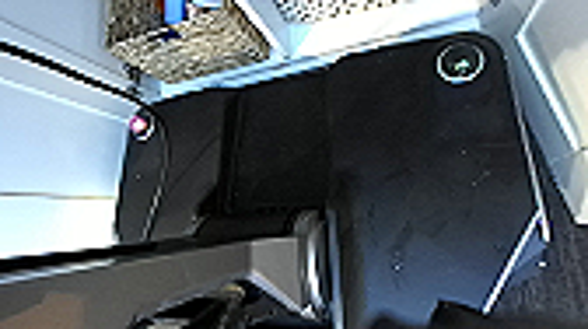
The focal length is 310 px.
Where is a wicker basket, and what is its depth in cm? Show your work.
Location: (215, 43)
Edge pixels: (106, 42), (264, 42)
Span in the image = 264 - 106 = 158 px
Real span: about 35.6 cm
Distance = focal length * real span / span in the image = 310 * 35.6 / 158 = 69.8 cm
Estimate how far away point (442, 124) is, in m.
0.393
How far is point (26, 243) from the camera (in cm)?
52.3
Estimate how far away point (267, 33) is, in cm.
61.3
